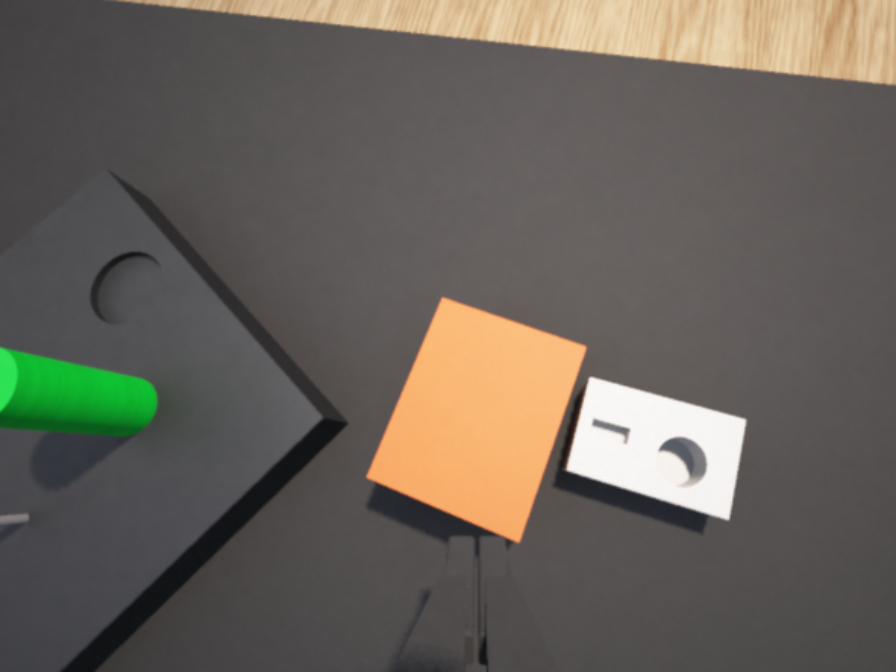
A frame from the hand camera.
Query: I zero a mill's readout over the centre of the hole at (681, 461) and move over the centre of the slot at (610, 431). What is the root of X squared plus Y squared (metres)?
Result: 0.030 m
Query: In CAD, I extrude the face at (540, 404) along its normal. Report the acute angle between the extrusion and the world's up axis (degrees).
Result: 0 deg
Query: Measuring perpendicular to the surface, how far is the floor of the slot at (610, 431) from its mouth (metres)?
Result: 0.008 m
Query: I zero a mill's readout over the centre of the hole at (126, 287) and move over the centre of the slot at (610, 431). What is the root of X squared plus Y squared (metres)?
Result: 0.233 m
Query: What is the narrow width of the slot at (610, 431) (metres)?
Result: 0.007 m
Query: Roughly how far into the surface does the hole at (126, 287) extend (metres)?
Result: 0.004 m
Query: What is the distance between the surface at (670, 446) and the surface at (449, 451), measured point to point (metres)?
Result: 0.099 m
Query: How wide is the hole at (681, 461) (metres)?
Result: 0.020 m
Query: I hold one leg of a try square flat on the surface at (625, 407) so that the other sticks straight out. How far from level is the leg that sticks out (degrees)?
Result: 90 deg
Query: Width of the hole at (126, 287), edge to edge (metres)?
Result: 0.037 m
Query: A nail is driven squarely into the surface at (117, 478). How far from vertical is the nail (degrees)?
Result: 0 deg
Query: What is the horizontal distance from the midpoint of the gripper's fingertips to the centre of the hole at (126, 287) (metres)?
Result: 0.203 m
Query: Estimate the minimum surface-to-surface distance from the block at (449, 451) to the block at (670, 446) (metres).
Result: 0.006 m
